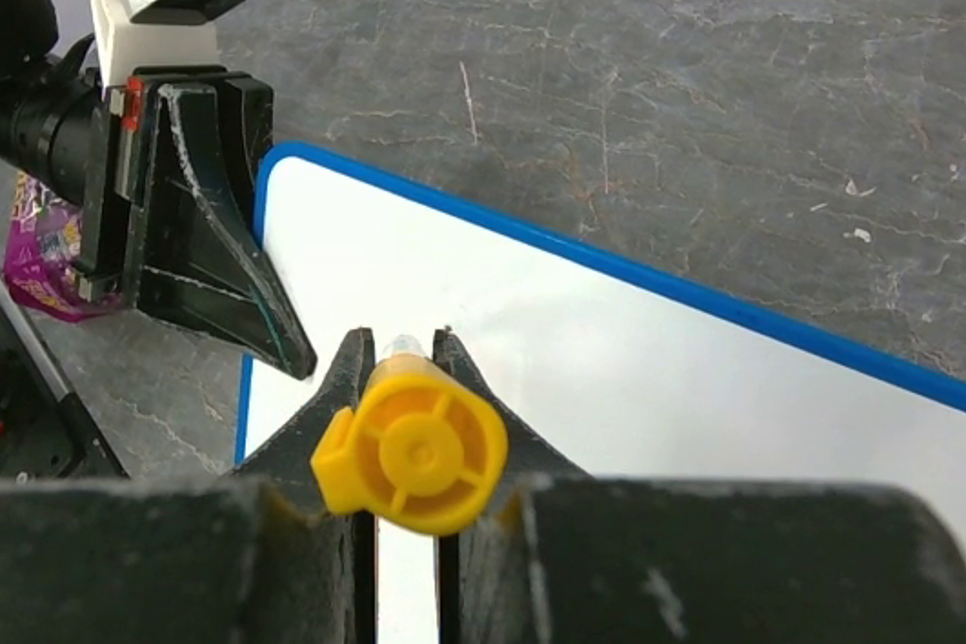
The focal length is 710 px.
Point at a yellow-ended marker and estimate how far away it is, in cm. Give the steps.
Position in the image: (408, 455)
Edges: (372, 511), (465, 388)
Apparent size = sqrt((465 - 372)^2 + (511 - 388)^2) = 154 px
Actual size ≈ 1.5 cm
Depth = focal length * actual size / apparent size = 710 * 1.5 / 154 = 6.9 cm
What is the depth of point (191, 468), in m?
0.41
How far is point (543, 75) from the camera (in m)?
0.44
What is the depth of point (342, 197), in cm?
27.0
